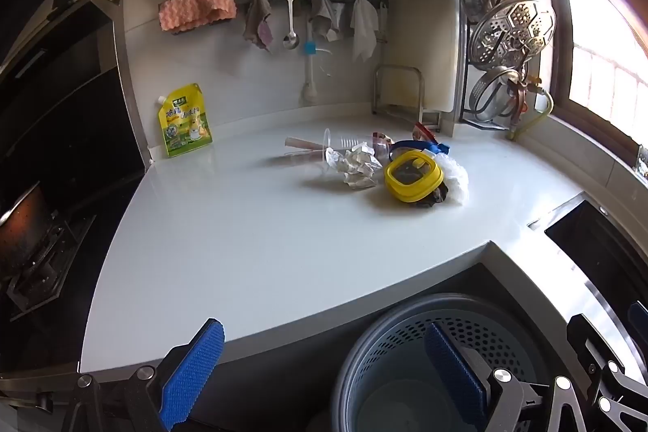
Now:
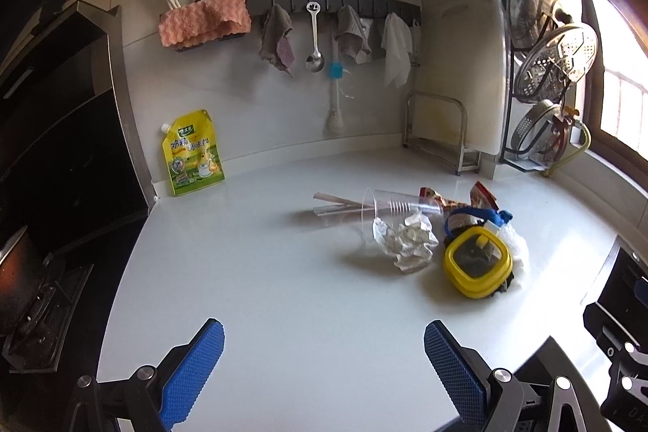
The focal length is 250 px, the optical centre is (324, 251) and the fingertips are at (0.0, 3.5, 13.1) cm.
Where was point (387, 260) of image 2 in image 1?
[341, 181]
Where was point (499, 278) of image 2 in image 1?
[429, 185]
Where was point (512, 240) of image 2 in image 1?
[448, 164]
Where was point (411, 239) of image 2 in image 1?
[356, 161]
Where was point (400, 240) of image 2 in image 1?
[347, 162]
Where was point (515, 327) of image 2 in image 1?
[451, 228]
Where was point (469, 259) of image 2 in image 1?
[404, 174]
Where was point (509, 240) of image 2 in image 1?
[445, 164]
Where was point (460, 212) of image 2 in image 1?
[404, 146]
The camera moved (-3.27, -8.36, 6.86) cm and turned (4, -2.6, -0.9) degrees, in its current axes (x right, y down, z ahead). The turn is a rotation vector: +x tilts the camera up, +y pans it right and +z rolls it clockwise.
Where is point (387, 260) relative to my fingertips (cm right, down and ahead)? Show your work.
Match in image 1: (341, 181)
Lens distortion: small
With the camera's turn undone = (341, 181) rotated by (-4, 2.6, 0.9) degrees = (353, 200)
Shift in y = 200 - 260 = -60 px
Pixels from centre = 200 - 251 = -51 px
Depth = (focal length × move down - pixels from centre × move ahead) / shift = (250 × (-8.36) - (-51) × 6.86) / (-60) = (-2090 - (-349.86)) / (-60) = -1740.14 / (-60) = 29.0 cm
Right of the camera ≈ 7.5 cm
Down from the camera ≈ 1.1 cm
Offset = (right, down, depth) - fingertips = (7.5, 1.1, 29.0) - (0.0, 3.5, 13.1) = (7.5, -2.4, 15.9) cm
Between the fingers? no
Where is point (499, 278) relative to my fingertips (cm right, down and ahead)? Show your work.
Match in image 1: (429, 185)
Lens distortion: too large to triangulate
Depth by eye ≈ 19.8 cm
Right of the camera ≈ 16.9 cm
Down from the camera ≈ 2.7 cm
Offset = (right, down, depth) - fingertips = (16.9, 2.7, 19.8) - (0.0, 3.5, 13.1) = (16.9, -0.8, 6.7) cm
Between the fingers? no
